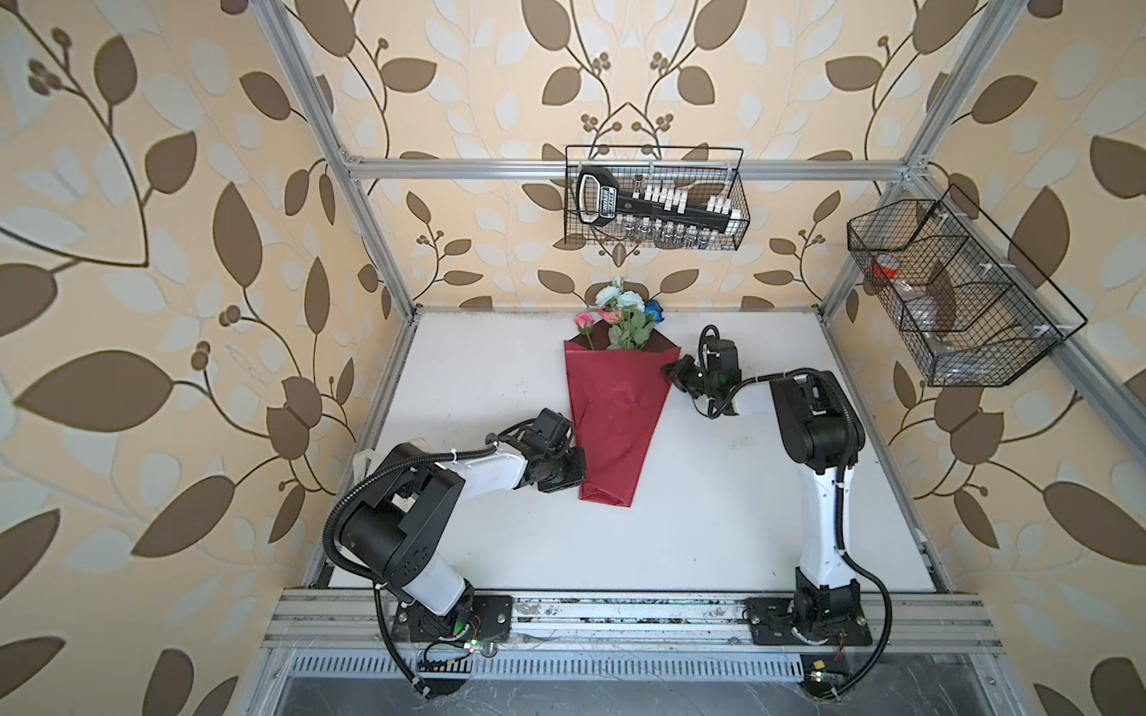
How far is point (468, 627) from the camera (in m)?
0.74
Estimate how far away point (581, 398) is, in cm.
101.8
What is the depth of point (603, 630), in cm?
74.5
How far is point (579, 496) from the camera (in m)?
0.89
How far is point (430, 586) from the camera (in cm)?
57.3
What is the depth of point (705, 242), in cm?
89.7
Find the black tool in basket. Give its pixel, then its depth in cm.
(600, 200), 87.7 cm
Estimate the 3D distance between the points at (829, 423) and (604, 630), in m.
0.50
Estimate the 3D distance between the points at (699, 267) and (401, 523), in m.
0.94
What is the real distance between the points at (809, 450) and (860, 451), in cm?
8.5
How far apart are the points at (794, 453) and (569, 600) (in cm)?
47.2
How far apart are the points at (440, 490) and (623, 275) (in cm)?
83.2
